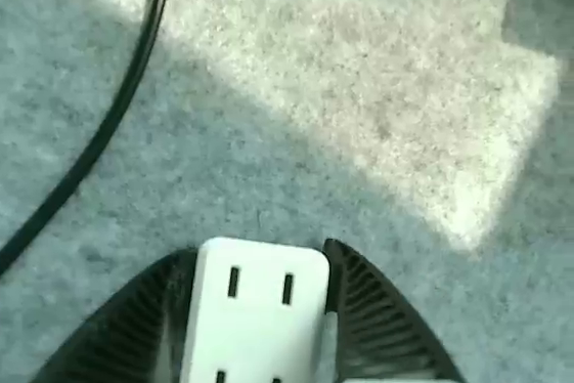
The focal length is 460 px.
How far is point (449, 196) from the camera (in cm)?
15.9
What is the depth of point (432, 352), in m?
0.088
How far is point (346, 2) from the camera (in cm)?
15.5
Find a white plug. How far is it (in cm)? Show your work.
Location: (259, 293)
Edge pixels: (188, 322), (320, 338)
Size in pixels = √((320 − 188)² + (338 − 322)²) = 133 px
Real size ≈ 3.2 cm
Distance = focal length × real size / size in pixels = 460 × 3.2 / 133 = 11.1 cm
